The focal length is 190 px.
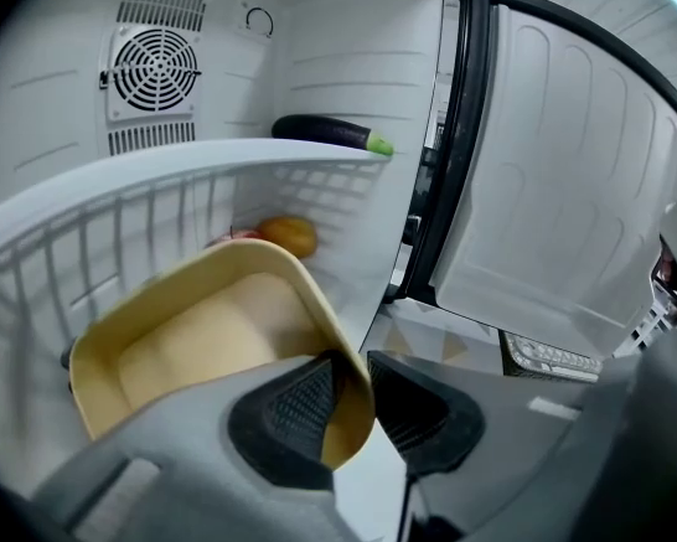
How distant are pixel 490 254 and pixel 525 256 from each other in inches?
1.86

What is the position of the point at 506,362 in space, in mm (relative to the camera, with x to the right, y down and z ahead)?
(411, 236, 338)

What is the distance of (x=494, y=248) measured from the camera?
0.192 m

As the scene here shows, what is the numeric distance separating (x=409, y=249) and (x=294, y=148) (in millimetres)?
235

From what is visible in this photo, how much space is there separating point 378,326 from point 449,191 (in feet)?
0.698

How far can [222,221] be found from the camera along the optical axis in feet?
0.732

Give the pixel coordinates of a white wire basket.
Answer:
(104, 200)

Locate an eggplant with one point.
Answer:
(327, 134)

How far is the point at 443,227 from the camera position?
206 mm

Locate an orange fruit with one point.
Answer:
(289, 236)

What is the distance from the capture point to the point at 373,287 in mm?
273

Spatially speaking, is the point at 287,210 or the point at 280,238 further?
the point at 287,210

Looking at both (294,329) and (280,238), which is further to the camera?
(280,238)

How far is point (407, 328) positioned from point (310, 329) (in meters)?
0.210

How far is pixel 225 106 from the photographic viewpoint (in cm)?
15.3

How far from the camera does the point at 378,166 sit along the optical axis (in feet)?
0.684

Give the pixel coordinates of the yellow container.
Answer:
(206, 331)

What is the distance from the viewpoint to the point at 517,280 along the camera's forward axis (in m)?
0.188

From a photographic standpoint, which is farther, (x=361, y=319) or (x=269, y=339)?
(x=361, y=319)

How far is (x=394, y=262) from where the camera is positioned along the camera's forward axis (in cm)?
27.0

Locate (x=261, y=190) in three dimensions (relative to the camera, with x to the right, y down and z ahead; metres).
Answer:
(-0.120, -0.122, 0.264)
